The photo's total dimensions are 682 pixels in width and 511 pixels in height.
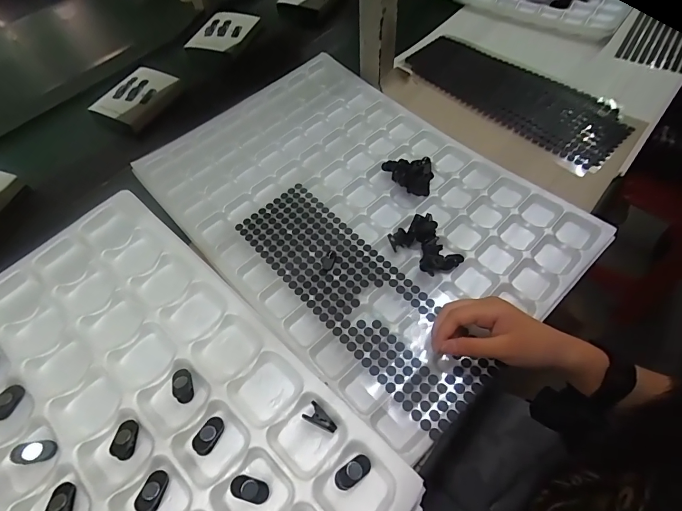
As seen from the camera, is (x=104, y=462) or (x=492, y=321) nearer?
(x=104, y=462)

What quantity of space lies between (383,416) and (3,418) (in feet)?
0.96

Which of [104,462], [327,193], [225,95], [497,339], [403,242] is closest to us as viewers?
[104,462]

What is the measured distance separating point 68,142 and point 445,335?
75.2 cm

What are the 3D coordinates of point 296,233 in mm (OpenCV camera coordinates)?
(-54, -26, 463)

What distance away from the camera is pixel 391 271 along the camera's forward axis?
1.408ft

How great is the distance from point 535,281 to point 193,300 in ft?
1.16

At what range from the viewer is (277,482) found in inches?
9.26

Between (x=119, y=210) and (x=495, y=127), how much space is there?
1.689 feet

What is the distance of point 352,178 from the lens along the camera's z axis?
0.51 metres

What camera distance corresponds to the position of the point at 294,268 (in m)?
0.44

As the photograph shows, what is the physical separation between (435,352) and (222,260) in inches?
10.30

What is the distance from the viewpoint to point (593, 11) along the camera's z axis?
0.68 m

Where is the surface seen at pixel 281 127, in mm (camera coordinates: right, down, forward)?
(-91, -196, 581)

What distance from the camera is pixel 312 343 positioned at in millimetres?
397

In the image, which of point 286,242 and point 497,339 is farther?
point 286,242

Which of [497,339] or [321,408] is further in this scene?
[497,339]

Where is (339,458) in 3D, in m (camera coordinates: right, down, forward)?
(-0.001, 0.127, 0.239)

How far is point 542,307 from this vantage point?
398 mm

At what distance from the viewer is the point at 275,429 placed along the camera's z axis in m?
0.25

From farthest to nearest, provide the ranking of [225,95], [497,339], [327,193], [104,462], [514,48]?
1. [225,95]
2. [514,48]
3. [327,193]
4. [497,339]
5. [104,462]

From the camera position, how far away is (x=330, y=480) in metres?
0.23

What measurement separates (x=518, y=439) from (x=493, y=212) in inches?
11.67
